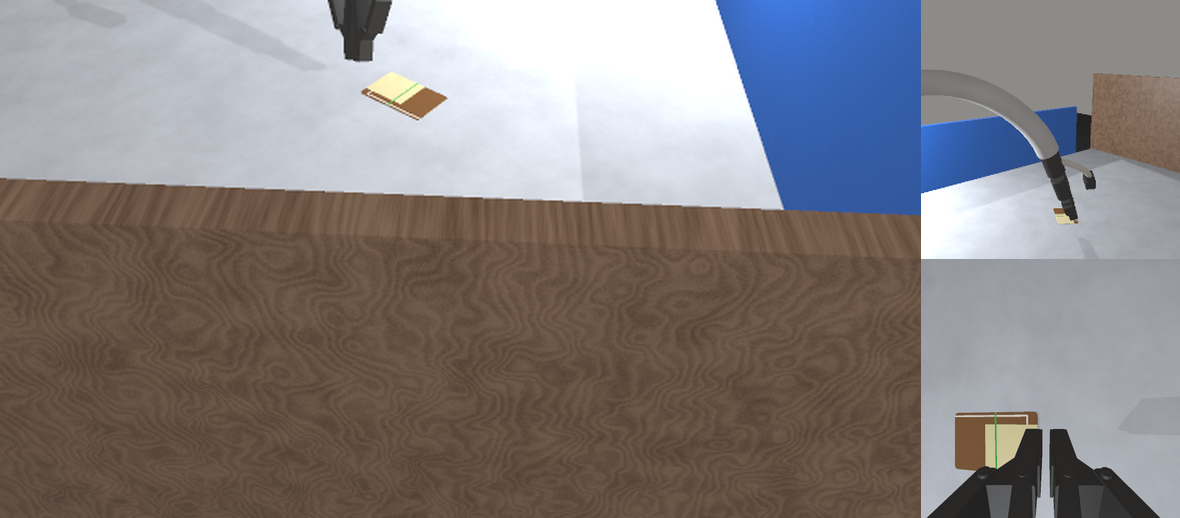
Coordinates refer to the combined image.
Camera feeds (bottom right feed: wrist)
So how far away from us is the card @ column 989, row 438 in this picture (centimetres)? -> That's 13.3 cm.
If I'm looking through this camera, how far away is the spot at column 1146, row 322 (centimetres)? -> Roughly 11.0 cm from the viewpoint.
how far between the spot at column 1170, row 444 and the spot at column 957, row 282
Measure in centimetres. -> About 24.2 cm, straight-line.
